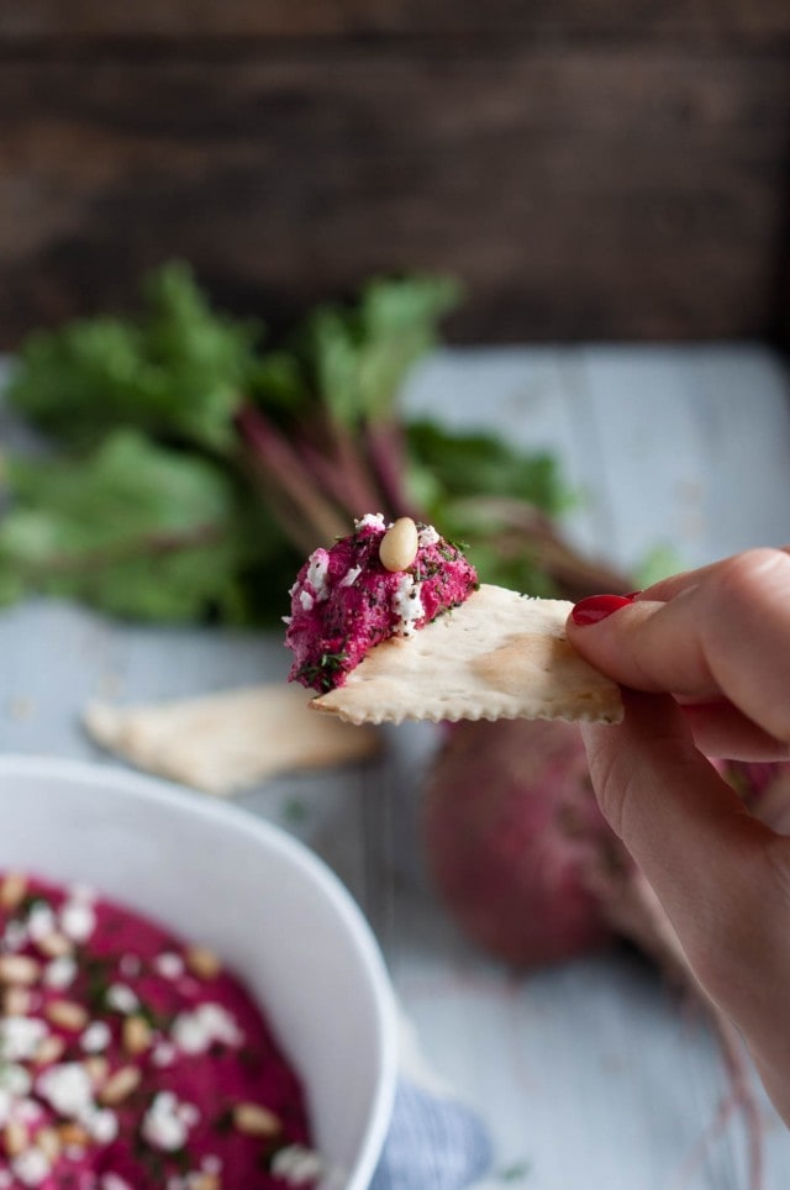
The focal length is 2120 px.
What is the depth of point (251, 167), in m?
0.753
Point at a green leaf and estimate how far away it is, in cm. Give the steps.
Pixel: (140, 369)
Edge pixels: (9, 389), (253, 352)
Apparent span = sqrt((253 - 9)**2 + (389 - 352)**2) = 247 px
True span ~ 8.5 cm
Distance from the camera = focal length * true span / apparent span = 2120 * 8.5 / 247 = 73.0 cm
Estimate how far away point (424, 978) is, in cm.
59.1
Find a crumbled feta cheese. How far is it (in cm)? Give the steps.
Pixel: (205, 1028)
Edge pixels: (170, 1032), (237, 1026)
Apparent span = sqrt((237 - 170)**2 + (1032 - 1026)**2) = 67 px
True span ~ 1.6 cm
Distance from the camera = focal length * true span / apparent span = 2120 * 1.6 / 67 = 50.6 cm
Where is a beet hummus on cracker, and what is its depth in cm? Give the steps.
Pixel: (369, 595)
Edge pixels: (293, 649), (448, 541)
Apparent span = sqrt((448 - 293)**2 + (649 - 541)**2) = 189 px
True span ~ 3.6 cm
Distance from the camera = focal length * true span / apparent span = 2120 * 3.6 / 189 = 40.4 cm
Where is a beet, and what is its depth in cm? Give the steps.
Pixel: (519, 838)
Edge pixels: (491, 725), (548, 962)
Apparent span = sqrt((548 - 491)**2 + (962 - 725)**2) = 244 px
True span ~ 6.6 cm
Distance from the camera = focal length * true span / apparent span = 2120 * 6.6 / 244 = 57.3 cm
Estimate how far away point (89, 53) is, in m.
0.715
